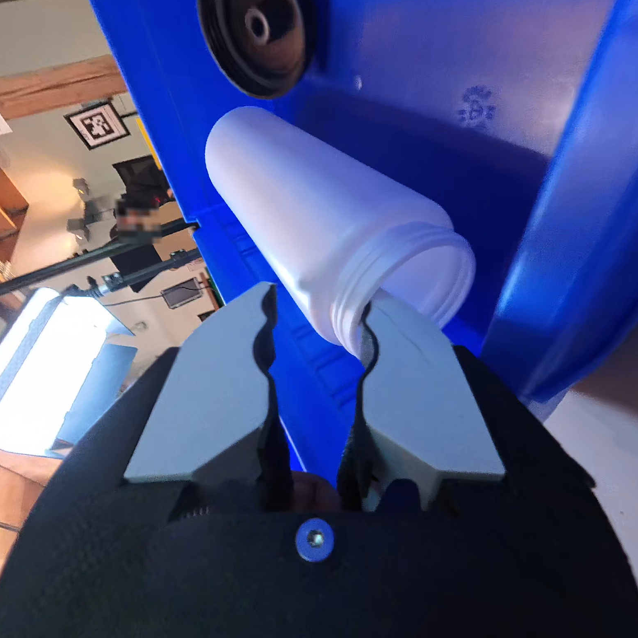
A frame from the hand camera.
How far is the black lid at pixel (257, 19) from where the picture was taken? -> ~16.7 cm.
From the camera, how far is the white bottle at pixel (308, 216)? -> ~12.8 cm.
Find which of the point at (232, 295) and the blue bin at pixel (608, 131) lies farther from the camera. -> The point at (232, 295).
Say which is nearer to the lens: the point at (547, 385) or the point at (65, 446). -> The point at (547, 385).
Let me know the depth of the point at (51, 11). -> ~454.5 cm.
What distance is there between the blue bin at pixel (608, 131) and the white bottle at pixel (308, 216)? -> ~9.7 cm.
